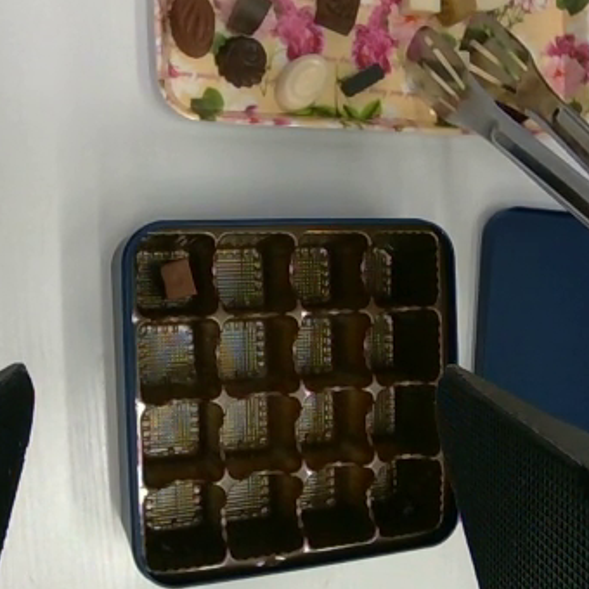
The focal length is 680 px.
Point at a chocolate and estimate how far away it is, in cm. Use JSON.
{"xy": [241, 58], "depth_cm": 38.4}
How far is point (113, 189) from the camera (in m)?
0.378
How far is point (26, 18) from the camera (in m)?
0.363
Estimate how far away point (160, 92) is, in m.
0.385
